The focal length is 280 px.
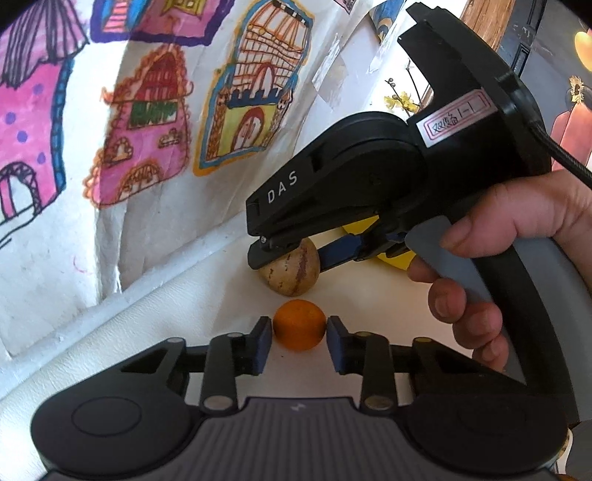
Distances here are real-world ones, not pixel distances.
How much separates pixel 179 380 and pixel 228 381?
0.070ft

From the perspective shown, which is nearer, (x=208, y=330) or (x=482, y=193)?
(x=482, y=193)

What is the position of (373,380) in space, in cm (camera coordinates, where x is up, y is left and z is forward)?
(-3.5, -2.1, 7.0)

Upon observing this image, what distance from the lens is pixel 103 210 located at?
7.9 cm

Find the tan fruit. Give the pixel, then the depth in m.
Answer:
(292, 272), 0.191 m

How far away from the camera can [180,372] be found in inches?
3.14

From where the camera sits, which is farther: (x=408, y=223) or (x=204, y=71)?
(x=408, y=223)

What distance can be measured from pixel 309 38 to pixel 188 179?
118 millimetres

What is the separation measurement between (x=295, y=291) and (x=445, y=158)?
139mm

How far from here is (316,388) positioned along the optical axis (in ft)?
0.502

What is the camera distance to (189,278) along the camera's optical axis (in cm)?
17.7

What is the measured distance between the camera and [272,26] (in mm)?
101

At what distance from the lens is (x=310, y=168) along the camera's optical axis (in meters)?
0.103

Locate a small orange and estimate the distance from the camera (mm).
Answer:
(299, 329), 149 mm

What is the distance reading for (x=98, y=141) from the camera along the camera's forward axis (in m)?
0.064

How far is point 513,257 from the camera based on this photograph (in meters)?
0.082

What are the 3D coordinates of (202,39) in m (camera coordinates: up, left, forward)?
(0.082, 0.036, 0.074)

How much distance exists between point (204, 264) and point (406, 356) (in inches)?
5.95

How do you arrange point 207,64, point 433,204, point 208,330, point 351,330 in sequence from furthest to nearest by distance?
point 351,330 > point 208,330 > point 433,204 > point 207,64
